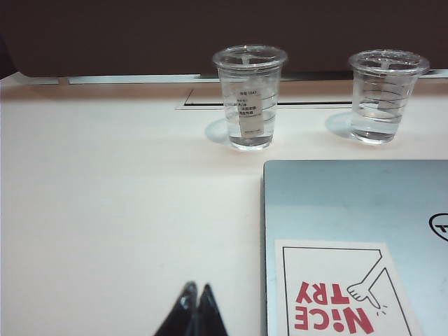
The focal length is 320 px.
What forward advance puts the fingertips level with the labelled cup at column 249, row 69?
~0.322 meters

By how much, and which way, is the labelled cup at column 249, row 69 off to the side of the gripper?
right by 0.029 meters

